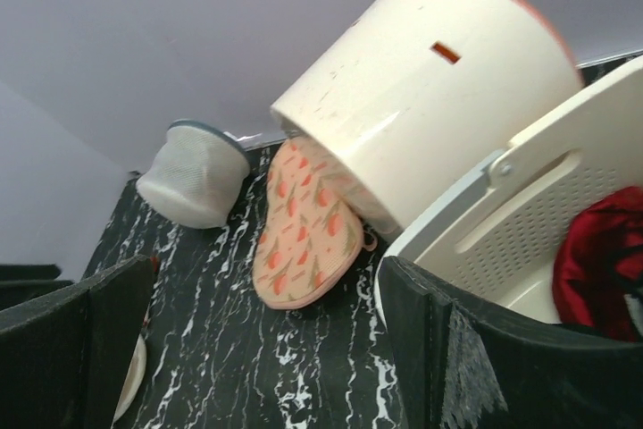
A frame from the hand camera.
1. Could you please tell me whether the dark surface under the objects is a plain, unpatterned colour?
No, it has white veins.
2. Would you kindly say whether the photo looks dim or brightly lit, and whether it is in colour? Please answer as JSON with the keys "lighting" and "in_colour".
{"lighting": "dim", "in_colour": true}
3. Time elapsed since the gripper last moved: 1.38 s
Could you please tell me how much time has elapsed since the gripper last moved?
It has been 1.38 s since the gripper last moved.
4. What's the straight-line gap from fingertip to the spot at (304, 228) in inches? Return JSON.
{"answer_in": 14.8}
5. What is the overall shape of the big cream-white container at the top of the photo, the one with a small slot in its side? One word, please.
Cylindrical
